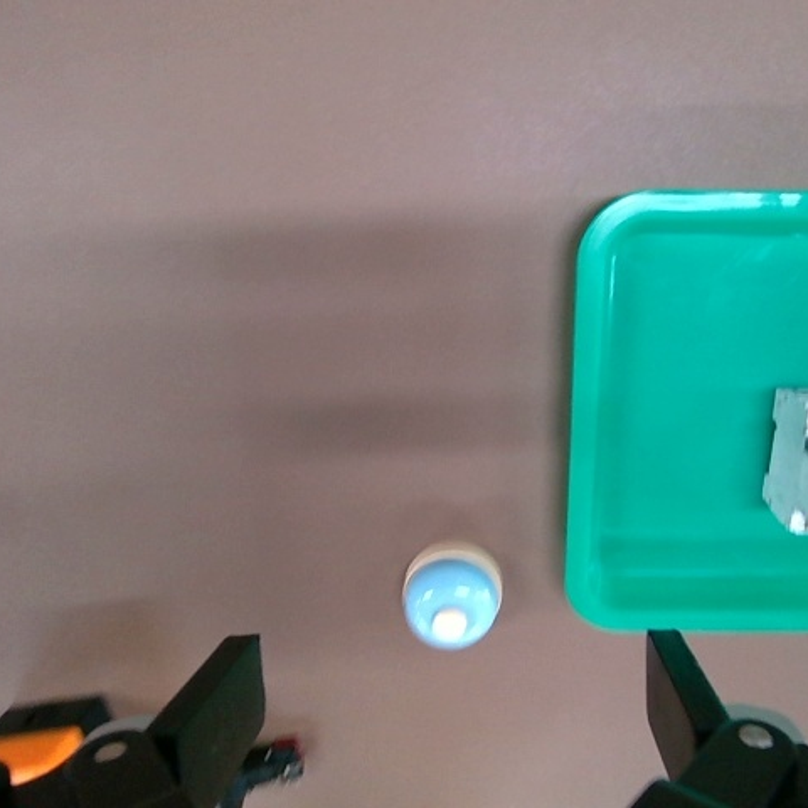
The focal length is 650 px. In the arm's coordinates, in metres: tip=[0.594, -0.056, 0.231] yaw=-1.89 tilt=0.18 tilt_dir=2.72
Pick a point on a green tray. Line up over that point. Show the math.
Green tray: at (679, 339)
Spot straight below the gripper: (481, 390)
Error right in the image: about 0.115 m
Error up in the image: about 0.030 m
Image right, in the arm's axes = (cos(yaw), sin(yaw)) = (cos(-1.89), sin(-1.89)) = (-0.314, -0.949)
Image up, in the arm's axes = (-sin(yaw), cos(yaw)) = (0.949, -0.314)
Move = error right * image right + error up * image up = 0.115 * (-0.314, -0.949) + 0.030 * (0.949, -0.314) = (-0.008, -0.119) m
Goal = tip + move = (0.594, -0.056) + (-0.008, -0.119) = (0.586, -0.175) m
Distance to move = sqrt((-0.008)^2 + (-0.119)^2) = 0.119 m
Lined up before moving (within 0.02 m)? 0.119 >= 0.02, so no
